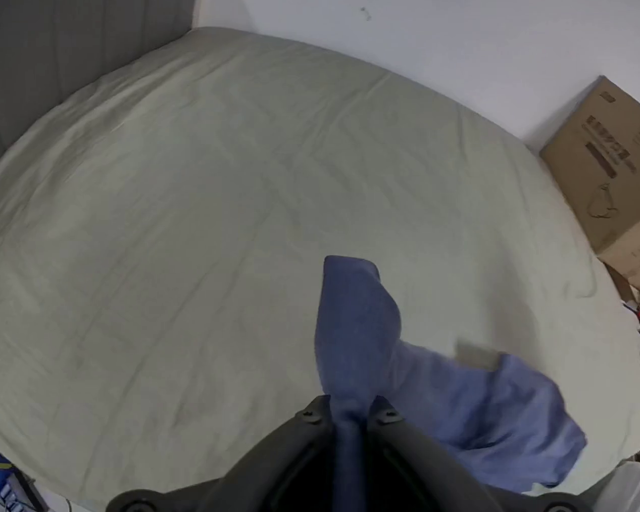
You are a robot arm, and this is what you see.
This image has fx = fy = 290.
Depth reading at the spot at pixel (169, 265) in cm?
27.4 centimetres

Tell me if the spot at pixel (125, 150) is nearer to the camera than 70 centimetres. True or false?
true

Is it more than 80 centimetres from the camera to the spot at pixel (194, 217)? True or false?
false

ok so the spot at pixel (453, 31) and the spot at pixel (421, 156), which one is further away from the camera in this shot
the spot at pixel (453, 31)

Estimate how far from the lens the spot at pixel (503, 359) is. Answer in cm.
29.0 centimetres

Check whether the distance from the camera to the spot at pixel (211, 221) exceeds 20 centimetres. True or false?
true

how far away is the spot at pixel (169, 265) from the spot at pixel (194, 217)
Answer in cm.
6.8 centimetres

